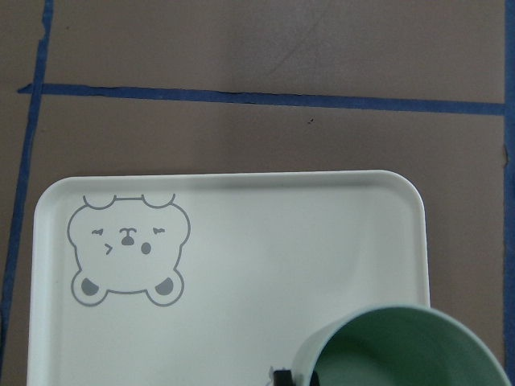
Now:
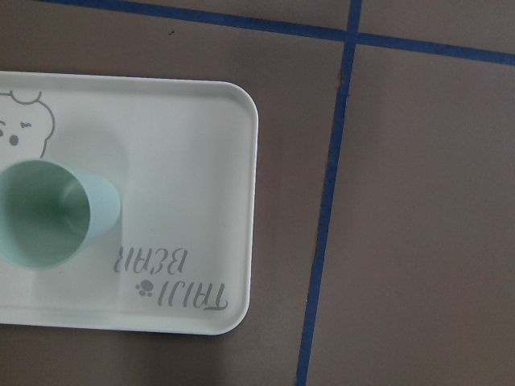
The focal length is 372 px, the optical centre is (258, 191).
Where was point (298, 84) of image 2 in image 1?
[458, 164]
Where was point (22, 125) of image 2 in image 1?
[155, 230]
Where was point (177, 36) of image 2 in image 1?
[318, 124]
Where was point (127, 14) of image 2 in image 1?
[263, 105]
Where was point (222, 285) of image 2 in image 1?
out of view
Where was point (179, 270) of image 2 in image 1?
out of view
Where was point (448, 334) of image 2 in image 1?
out of view
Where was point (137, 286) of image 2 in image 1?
out of view
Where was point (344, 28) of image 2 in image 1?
[502, 101]
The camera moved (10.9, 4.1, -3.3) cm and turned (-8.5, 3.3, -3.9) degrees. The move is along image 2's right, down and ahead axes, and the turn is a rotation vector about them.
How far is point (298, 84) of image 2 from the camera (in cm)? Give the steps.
Match in image 1: (458, 164)
Lens distortion: small
Corrected for the turn = (458, 164) rotated by (8.5, -3.3, 3.9) degrees = (438, 122)
Parallax in x = 438 − 298 = 140 px
Pixels from centre = 438 − 258 = 180 px
Depth = (focal length × move right − pixels from centre × move ahead) ÷ parallax = (372 × 10.9 − 180 × (-3.3)) ÷ 140 = (4054.8 − (-594)) ÷ 140 = 4648.8 ÷ 140 = 33.2 cm
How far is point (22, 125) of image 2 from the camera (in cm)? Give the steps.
Match in image 1: (155, 230)
Lens distortion: small
Corrected for the turn = (155, 230) rotated by (8.5, -3.3, 3.9) degrees = (131, 167)
Parallax in x = 131 − 22 = 109 px
Pixels from centre = 131 − 258 = -127 px
Depth = (focal length × move right − pixels from centre × move ahead) ÷ parallax = (372 × 10.9 − (-127) × (-3.3)) ÷ 109 = (4054.8 − 419.1) ÷ 109 = 3635.7 ÷ 109 = 33.4 cm
